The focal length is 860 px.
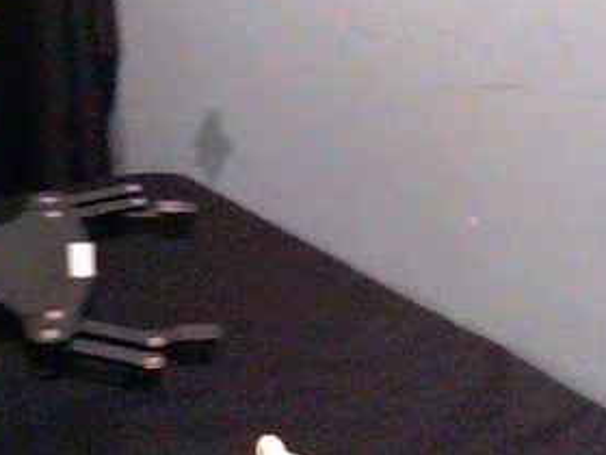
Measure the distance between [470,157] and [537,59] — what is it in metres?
0.082

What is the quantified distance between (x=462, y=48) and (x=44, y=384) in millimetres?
332

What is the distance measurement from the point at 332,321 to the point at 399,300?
0.200ft

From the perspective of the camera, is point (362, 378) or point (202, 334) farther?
point (362, 378)

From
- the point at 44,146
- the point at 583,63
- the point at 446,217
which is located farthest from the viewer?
the point at 44,146

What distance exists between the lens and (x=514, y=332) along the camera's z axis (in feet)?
1.839

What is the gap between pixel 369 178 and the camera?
645 millimetres

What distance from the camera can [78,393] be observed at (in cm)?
50.0

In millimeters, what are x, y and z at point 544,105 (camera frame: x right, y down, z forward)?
(139, -71, 504)

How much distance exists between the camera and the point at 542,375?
53.1 centimetres

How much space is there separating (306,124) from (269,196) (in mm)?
94

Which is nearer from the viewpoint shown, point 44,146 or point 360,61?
point 360,61

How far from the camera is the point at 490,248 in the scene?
1.846ft

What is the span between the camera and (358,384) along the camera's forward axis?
0.517 m

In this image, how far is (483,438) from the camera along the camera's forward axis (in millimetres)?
469

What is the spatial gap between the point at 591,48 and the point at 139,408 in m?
0.322

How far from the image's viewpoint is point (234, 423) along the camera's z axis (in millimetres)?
476

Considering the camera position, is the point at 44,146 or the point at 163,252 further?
the point at 44,146

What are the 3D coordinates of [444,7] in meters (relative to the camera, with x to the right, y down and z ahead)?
(0.090, -0.140, 0.549)

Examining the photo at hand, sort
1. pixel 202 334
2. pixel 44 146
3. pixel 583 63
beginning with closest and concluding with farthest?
pixel 202 334 → pixel 583 63 → pixel 44 146

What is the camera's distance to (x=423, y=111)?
0.583m

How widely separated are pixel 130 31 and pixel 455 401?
0.588m

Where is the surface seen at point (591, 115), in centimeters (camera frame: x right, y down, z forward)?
(15.9, -6.2, 48.1)
